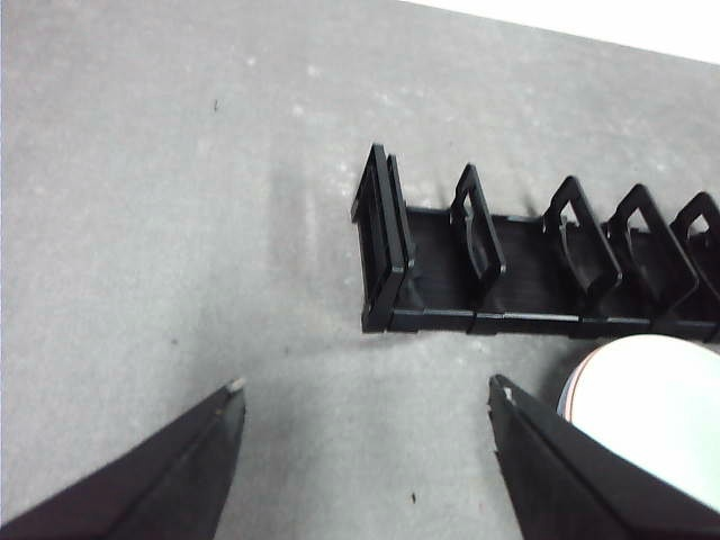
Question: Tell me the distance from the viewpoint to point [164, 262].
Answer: ~369 mm

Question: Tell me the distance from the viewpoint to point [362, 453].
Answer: ~320 mm

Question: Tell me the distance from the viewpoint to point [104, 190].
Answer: ~394 mm

